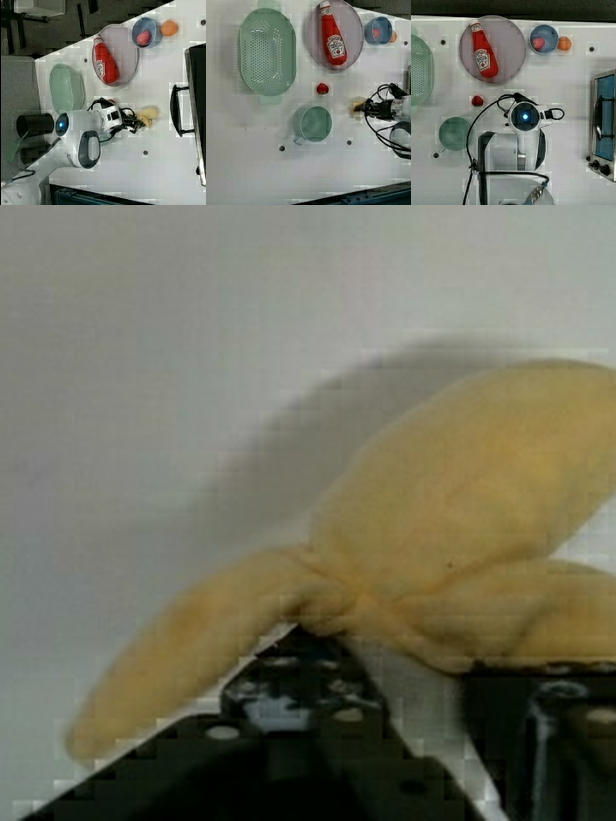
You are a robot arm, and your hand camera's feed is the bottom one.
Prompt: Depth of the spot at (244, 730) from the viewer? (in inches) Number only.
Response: 4.4

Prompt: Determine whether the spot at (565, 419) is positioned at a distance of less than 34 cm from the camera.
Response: Yep

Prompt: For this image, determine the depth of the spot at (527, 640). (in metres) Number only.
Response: 0.163

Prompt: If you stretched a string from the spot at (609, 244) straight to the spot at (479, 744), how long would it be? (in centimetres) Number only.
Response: 11.7

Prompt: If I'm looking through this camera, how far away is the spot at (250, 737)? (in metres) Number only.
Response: 0.110

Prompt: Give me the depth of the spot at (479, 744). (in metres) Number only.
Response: 0.161

